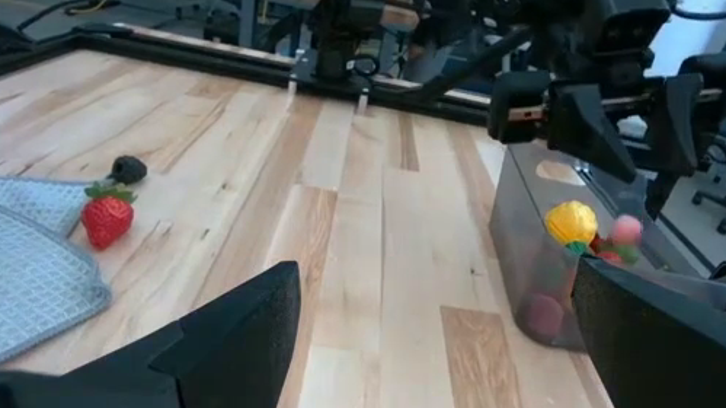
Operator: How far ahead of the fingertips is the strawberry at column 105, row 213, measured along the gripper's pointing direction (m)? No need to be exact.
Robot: 0.21 m
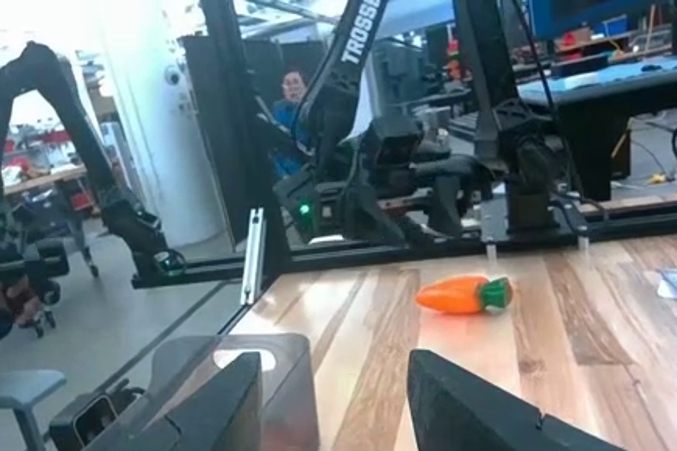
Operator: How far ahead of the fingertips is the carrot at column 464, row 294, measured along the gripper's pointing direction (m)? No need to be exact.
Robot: 0.38 m
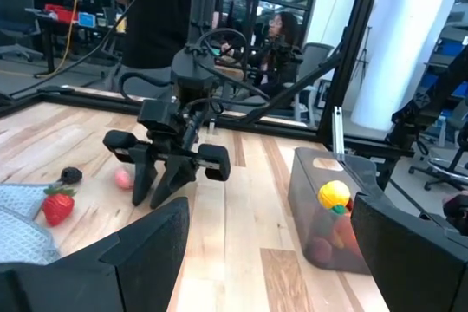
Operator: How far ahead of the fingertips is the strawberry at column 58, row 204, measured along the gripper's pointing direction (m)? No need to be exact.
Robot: 0.19 m
